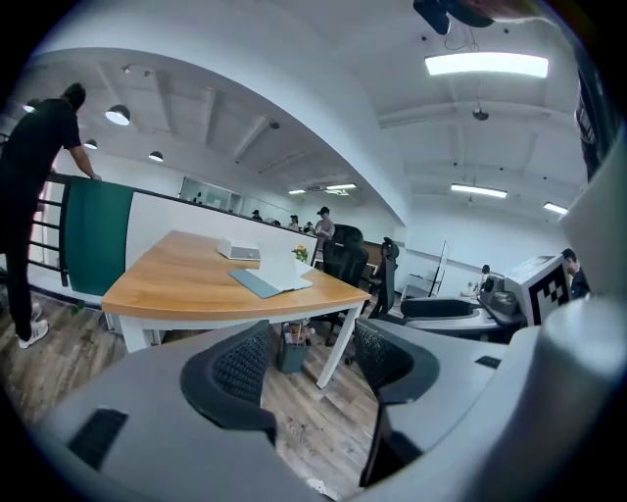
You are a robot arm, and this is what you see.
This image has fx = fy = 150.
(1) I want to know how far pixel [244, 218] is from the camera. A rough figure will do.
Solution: 1.2 metres
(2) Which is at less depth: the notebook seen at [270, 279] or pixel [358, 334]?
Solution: pixel [358, 334]
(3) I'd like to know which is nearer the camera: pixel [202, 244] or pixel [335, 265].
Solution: pixel [202, 244]
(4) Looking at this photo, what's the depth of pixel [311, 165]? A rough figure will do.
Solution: 4.6 metres
